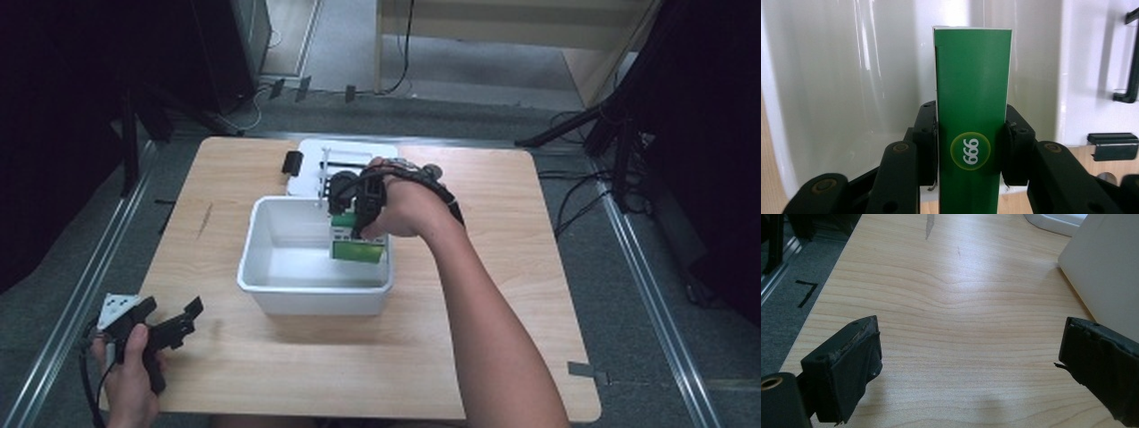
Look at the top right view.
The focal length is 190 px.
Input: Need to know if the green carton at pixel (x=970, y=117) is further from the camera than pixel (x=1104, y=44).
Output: no
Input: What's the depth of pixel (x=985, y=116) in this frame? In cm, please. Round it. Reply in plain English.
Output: The range from the camera to pixel (x=985, y=116) is 8cm.
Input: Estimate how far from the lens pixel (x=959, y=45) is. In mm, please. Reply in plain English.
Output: Measured from the camera, pixel (x=959, y=45) is 76mm away.
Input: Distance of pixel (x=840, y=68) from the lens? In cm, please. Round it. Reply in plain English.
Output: The range from the camera to pixel (x=840, y=68) is 22cm.
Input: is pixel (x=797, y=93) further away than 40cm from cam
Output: no
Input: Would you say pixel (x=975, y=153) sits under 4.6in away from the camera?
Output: yes
